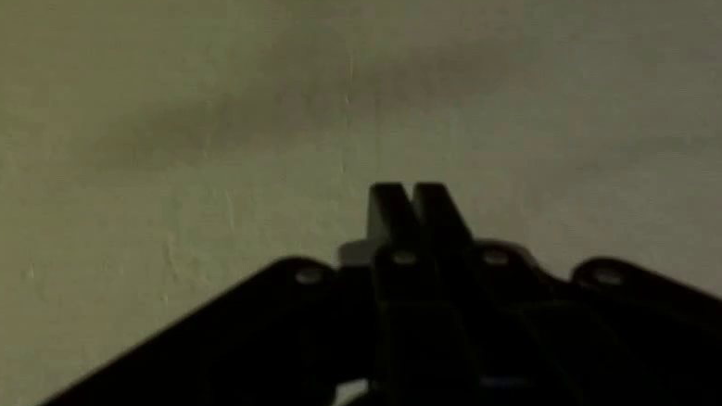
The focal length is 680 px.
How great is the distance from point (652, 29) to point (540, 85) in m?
0.12

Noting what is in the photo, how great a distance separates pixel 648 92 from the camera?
42.4cm

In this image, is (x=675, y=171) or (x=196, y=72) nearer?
(x=675, y=171)

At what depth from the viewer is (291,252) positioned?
31.9 cm

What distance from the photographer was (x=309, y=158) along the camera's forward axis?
37.6 cm

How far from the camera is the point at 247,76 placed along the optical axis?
448 millimetres

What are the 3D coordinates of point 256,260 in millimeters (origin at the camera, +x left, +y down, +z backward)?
(49, 27, -314)

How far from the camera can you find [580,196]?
1.149 feet

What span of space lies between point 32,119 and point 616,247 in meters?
0.34

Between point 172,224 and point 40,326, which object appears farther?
point 172,224

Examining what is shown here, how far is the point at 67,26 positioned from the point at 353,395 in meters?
0.40

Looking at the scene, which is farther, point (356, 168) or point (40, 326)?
point (356, 168)

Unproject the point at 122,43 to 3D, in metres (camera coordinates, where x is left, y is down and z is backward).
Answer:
(0.178, -0.119, -0.488)

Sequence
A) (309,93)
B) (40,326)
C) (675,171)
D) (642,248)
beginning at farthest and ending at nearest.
1. (309,93)
2. (675,171)
3. (642,248)
4. (40,326)

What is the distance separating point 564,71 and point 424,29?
10.6 centimetres

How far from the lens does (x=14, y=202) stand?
347 millimetres

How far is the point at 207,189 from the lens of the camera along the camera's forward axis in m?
0.35

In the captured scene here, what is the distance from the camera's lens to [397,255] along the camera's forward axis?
5.16 inches

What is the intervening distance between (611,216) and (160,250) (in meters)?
0.22

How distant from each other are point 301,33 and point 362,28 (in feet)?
0.15

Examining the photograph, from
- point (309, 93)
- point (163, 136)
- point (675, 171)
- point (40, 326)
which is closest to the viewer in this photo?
point (40, 326)

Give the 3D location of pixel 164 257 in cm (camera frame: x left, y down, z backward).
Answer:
(9.3, 2.6, -31.6)

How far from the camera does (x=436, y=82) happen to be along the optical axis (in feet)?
1.44
